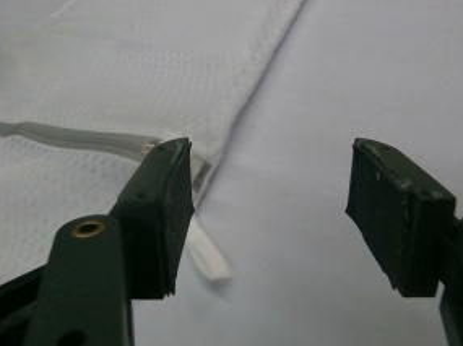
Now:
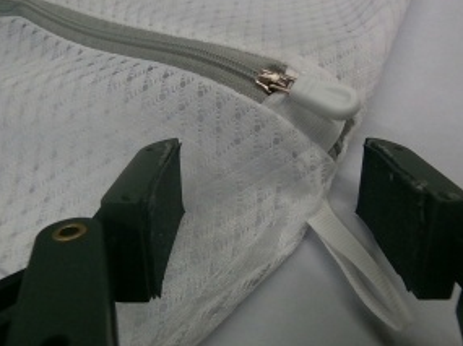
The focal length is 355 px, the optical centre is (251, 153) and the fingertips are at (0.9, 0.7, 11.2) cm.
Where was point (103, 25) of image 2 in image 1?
[65, 131]
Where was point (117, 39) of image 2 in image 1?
[73, 140]
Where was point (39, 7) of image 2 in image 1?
[29, 126]
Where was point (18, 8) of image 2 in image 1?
[17, 129]
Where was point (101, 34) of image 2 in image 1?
[64, 138]
